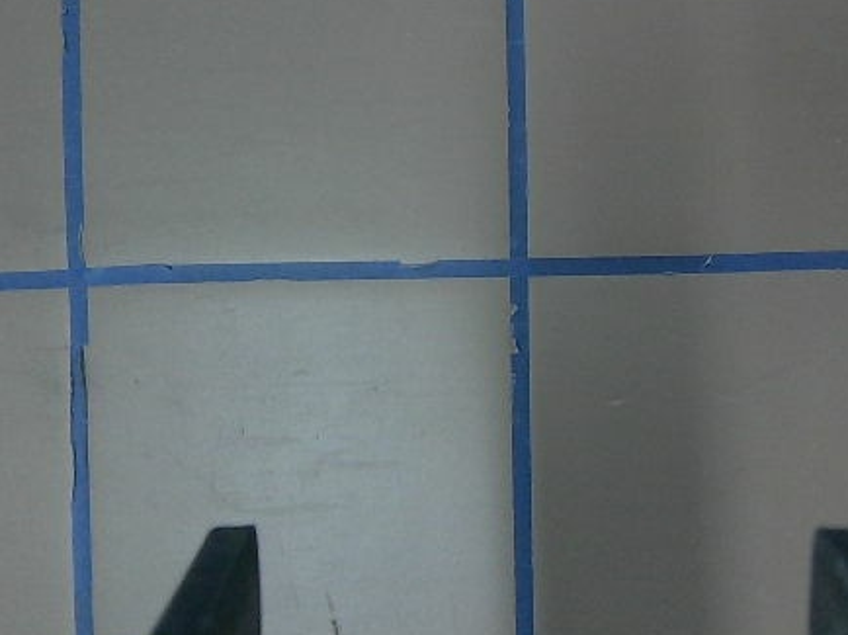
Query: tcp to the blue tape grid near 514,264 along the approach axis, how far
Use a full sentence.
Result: The approach-axis offset between the TCP and the blue tape grid near 514,264 is 333 millimeters.
